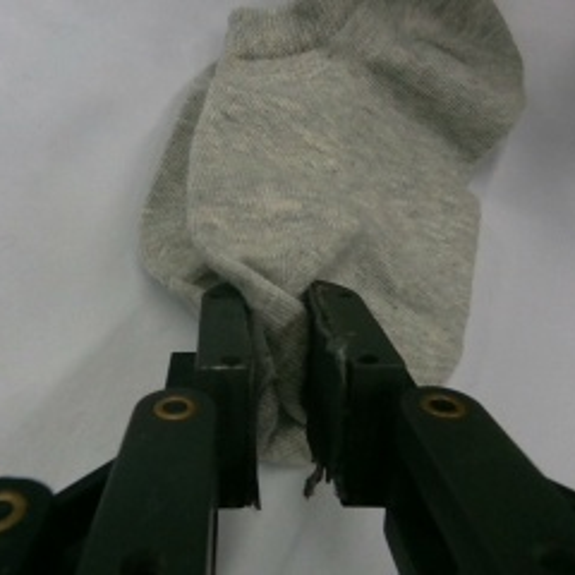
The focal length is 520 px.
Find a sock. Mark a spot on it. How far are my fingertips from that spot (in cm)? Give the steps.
Where the fingertips would meet: pixel (279, 322), depth ≈ 11.4 cm
Sock: pixel (350, 154), depth ≈ 13.7 cm
Forward = object depth - fingertip depth = 13.7 - 11.4 = 2.3 cm
Right of the fingertips ≈ 2.1 cm
Down from the fingertips ≈ -4.2 cm
Straight-line distance = √(forward² + right² + down²) = √(2.3² + 2.1² + (-4.2)²) = 5.2 cm
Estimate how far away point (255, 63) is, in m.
0.14
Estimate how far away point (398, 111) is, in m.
0.15
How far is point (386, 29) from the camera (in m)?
0.16
